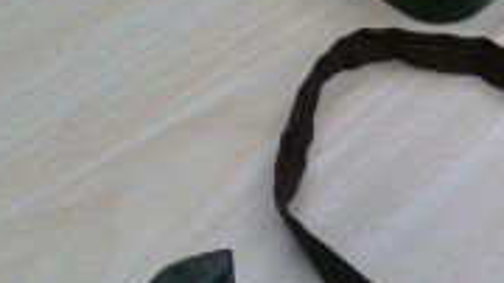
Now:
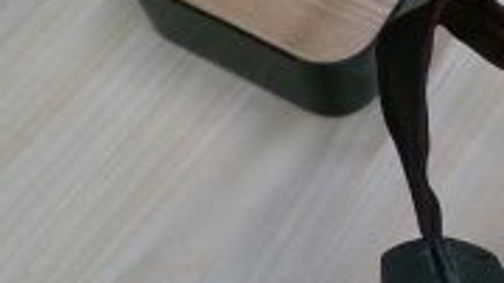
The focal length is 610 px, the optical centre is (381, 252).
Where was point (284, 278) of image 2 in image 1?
[347, 149]
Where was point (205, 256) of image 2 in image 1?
[275, 116]
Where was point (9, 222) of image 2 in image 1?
[101, 56]
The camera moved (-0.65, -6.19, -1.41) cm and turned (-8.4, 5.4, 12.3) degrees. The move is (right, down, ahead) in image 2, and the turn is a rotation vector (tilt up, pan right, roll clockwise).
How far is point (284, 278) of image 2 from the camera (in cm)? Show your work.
In image 1: (347, 149)
Lens distortion: small
With the camera's turn undone = (347, 149) rotated by (8.4, -5.4, -12.3) degrees = (255, 69)
Parallax in y = 69 − 278 = -209 px
Pixels from centre = 69 − 252 = -183 px
Depth = (focal length × move down − pixels from centre × move ahead) ÷ parallax = (610 × (-6.19) − (-183) × (-1.41)) ÷ (-209) = (-3775.9 − 258.03) ÷ (-209) = -4033.93 ÷ (-209) = 19.3 cm
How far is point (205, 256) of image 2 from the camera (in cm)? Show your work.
In image 1: (275, 116)
Lens distortion: small
With the camera's turn undone = (275, 116) rotated by (8.4, -5.4, -12.3) degrees = (170, 49)
Parallax in y = 49 − 256 = -207 px
Pixels from centre = 49 − 252 = -203 px
Depth = (focal length × move down − pixels from centre × move ahead) ÷ parallax = (610 × (-6.19) − (-203) × (-1.41)) ÷ (-207) = (-3775.9 − 286.23) ÷ (-207) = -4062.13 ÷ (-207) = 19.6 cm
